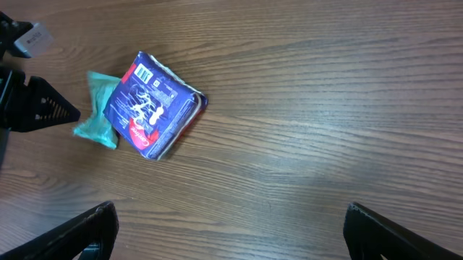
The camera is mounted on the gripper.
Input: If the items were numbered upward starting from the bottom of the picture, which of the green packet located at (95, 129) or the barcode gets the larger number?
A) the green packet
B) the barcode
Output: B
Input: If you stood beside the camera facing the same way as the lens, which side is the barcode on, left or right?
A) left
B) right
Output: A
Input: If this photo were rotated a quarter turn clockwise, which part would the barcode end up in, bottom or top?
A) bottom
B) top
Output: B
Input: Would an arrow drawn from the gripper pointing toward the green packet located at (95, 129) aim to the right or left?
A) right
B) left
Output: B
Input: Relative to the green packet located at (95, 129), is steering to the right a move away from or toward it?
A) away from
B) toward
Output: A
